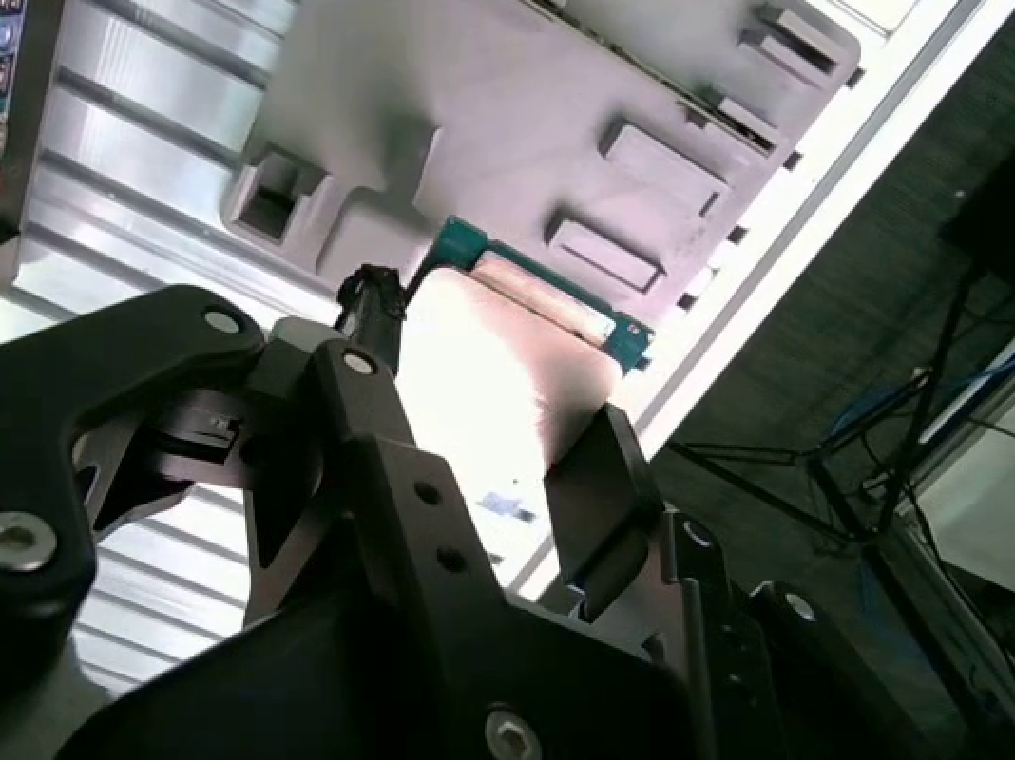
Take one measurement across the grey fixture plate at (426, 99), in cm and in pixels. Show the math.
Real size ≈ 23.3 cm
Opposite edges: (269, 92), (787, 159)
Size in the image = √((787 - 269)² + (159 - 92)²) = 522 px
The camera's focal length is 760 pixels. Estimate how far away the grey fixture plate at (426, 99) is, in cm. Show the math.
Distance = focal length · real size / size in the image = 760 · 23.3 / 522 = 33.9 cm
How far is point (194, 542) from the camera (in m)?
0.484
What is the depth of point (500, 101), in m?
0.329
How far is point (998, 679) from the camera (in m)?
1.033
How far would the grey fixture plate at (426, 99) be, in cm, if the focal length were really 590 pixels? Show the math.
Distance = focal length · real size / size in the image = 590 · 23.3 / 522 = 26.3 cm
